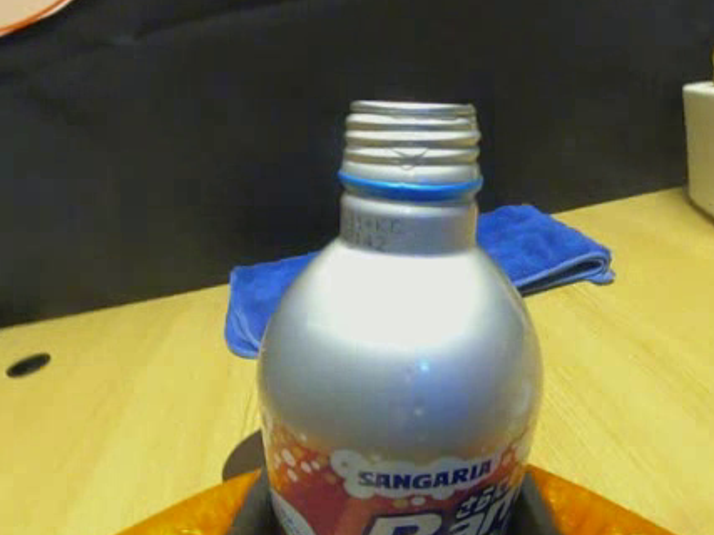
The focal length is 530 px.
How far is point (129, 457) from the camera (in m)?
0.27
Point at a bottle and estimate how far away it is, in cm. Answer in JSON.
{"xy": [398, 340], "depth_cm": 8.7}
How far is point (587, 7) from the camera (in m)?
0.47
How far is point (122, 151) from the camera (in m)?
0.46
